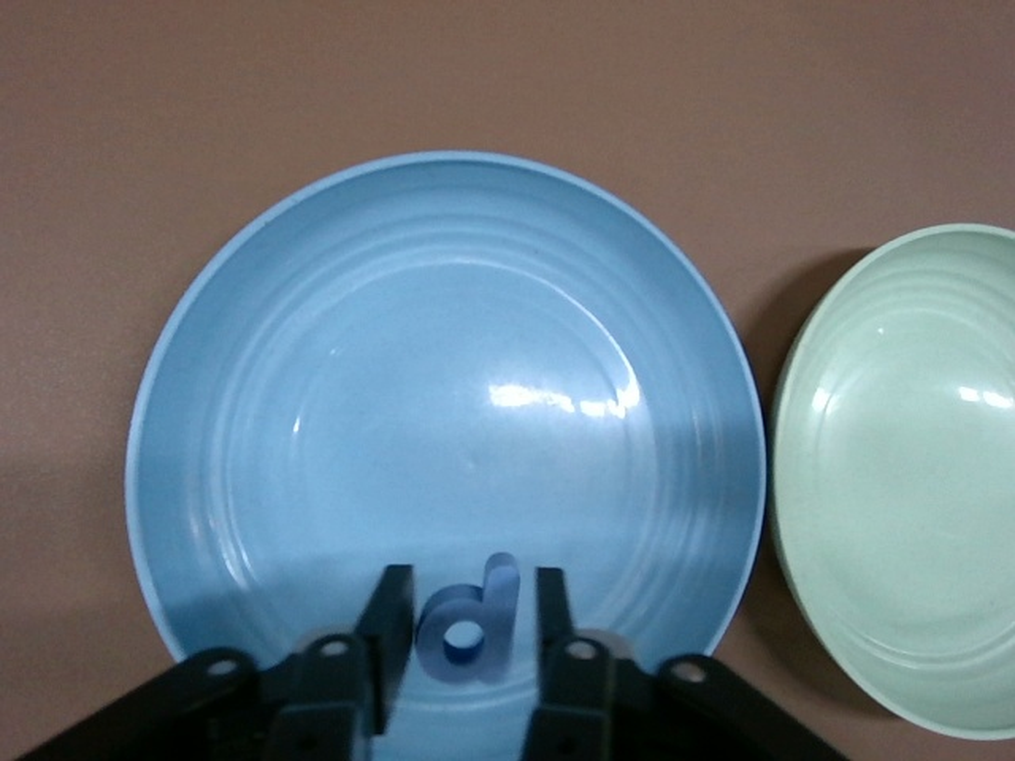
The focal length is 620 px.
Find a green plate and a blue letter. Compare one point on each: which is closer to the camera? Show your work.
Green plate: at (893, 435), depth: about 25.1 cm
Blue letter: at (481, 609), depth: about 16.1 cm
Depths: 16.1 < 25.1
Closer: blue letter
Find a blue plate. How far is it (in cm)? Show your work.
Pixel: (449, 360)
Edges: (171, 315), (739, 597)
Size in the image = sqrt((739 - 171)^2 + (597 - 315)^2) = 634 px
Physical size: about 19.9 cm
Distance from the camera = focal length * physical size / size in the image = 620 * 19.9 / 634 = 19.5 cm
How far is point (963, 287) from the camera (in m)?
0.25
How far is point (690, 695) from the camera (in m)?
0.10
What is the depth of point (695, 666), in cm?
11.0
